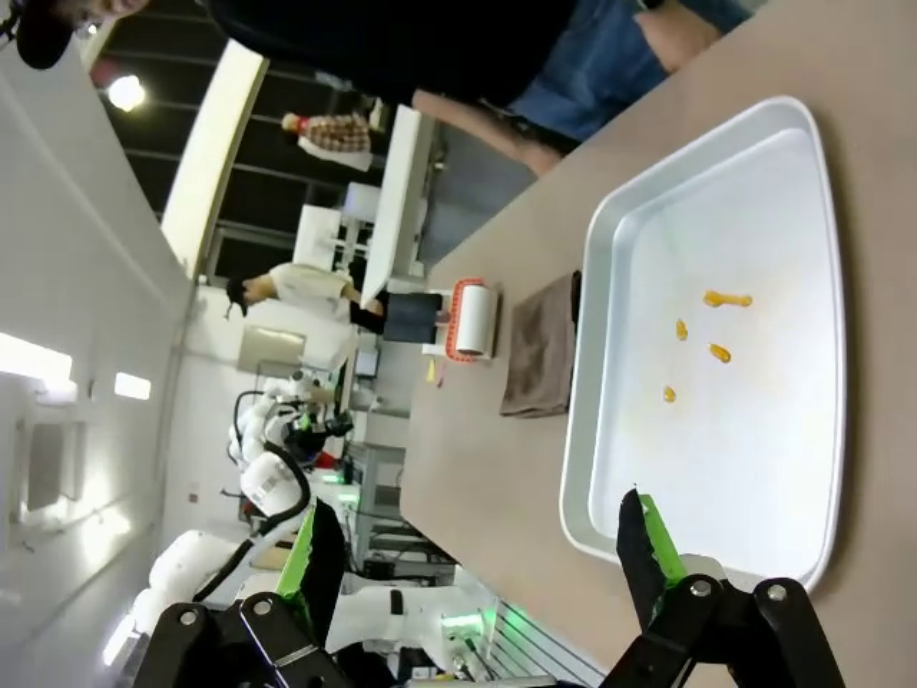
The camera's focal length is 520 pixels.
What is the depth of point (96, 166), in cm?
250.7
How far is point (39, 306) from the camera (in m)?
2.126
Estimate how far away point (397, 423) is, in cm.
315.3
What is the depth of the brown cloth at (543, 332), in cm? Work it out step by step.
Real size ≈ 16.8 cm
Opposite edges: (533, 418), (549, 285)
Size in the image = √((549 − 533)² + (418 − 285)²) = 134 px
Distance from the camera = focal length × real size / size in the image = 520 × 16.8 / 134 = 65.2 cm
